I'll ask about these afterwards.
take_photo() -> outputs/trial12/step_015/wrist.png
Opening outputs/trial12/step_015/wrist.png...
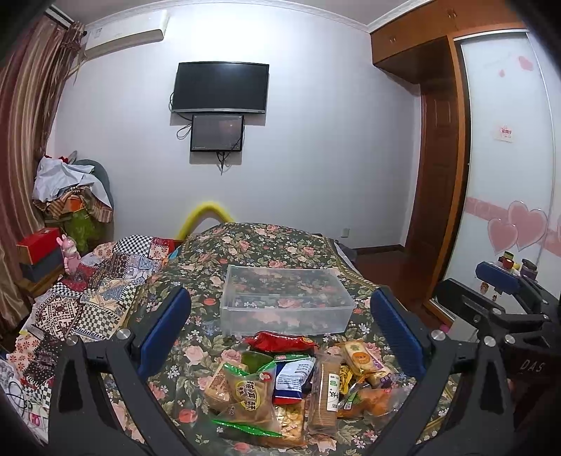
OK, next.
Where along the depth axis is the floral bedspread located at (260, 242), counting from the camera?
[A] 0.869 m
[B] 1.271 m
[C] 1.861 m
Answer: A
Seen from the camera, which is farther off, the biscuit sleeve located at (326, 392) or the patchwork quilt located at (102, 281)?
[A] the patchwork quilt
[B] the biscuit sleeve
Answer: A
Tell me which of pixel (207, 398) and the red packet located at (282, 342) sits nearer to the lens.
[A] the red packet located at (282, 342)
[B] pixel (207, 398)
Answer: B
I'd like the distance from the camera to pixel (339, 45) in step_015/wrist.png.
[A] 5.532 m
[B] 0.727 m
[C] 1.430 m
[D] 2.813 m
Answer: C
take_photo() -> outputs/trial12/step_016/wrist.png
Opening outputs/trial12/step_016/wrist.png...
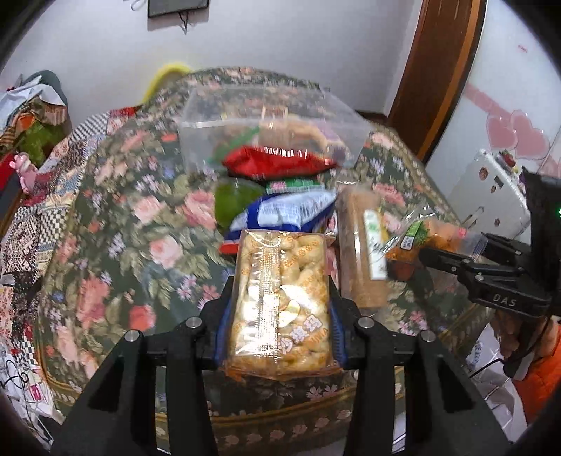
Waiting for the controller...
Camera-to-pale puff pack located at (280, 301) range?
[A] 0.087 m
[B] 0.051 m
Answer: A
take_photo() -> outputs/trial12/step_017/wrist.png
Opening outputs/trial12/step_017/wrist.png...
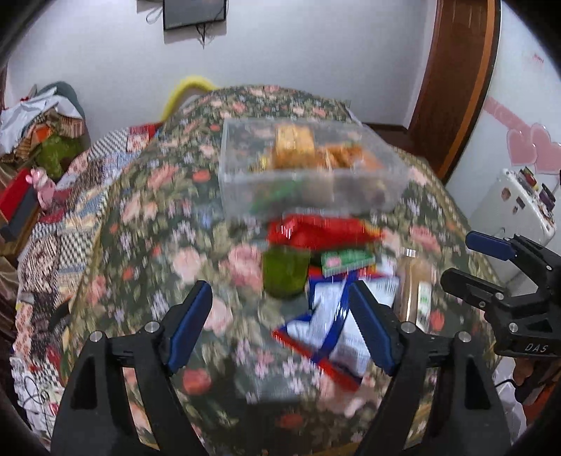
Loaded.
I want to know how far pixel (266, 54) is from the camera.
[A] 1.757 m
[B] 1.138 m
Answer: B
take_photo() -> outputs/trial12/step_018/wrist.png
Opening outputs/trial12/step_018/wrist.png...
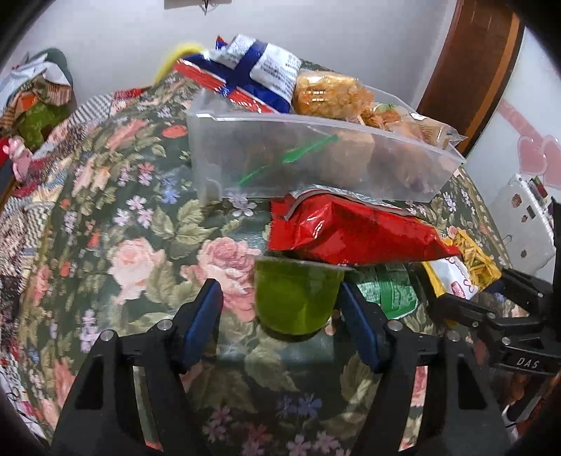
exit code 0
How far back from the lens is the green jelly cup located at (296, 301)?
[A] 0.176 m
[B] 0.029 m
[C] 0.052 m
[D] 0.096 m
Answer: D
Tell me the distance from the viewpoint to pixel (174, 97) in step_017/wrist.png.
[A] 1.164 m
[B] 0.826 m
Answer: A
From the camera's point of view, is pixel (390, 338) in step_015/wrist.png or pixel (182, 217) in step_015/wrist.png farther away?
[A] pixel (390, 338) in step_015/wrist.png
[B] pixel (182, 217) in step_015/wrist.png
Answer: B
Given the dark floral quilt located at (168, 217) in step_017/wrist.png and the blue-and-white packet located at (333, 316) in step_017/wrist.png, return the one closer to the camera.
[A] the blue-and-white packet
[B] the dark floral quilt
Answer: A
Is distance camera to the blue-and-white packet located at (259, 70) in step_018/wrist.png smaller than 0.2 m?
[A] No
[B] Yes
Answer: B
